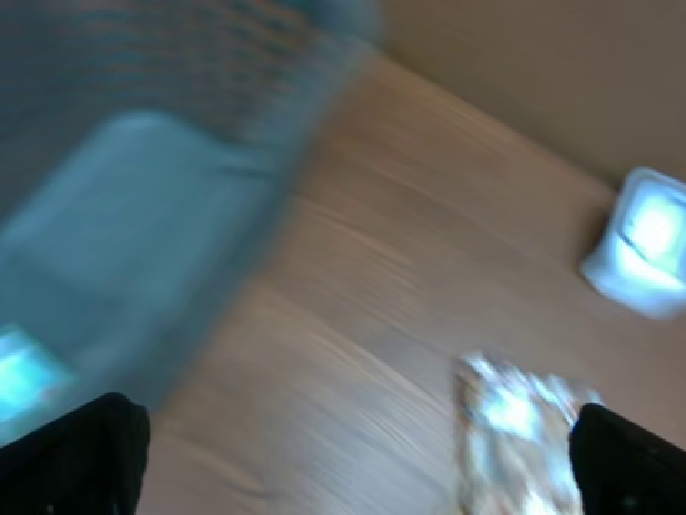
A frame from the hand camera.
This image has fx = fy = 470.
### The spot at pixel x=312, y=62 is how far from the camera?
around 64.4 centimetres

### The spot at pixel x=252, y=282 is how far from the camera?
around 51.2 centimetres

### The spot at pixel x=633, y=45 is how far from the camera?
around 48.0 centimetres

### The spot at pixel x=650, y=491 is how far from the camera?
around 7.1 centimetres

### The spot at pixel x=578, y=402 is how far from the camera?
around 50.1 centimetres

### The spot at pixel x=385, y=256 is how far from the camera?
around 54.2 centimetres

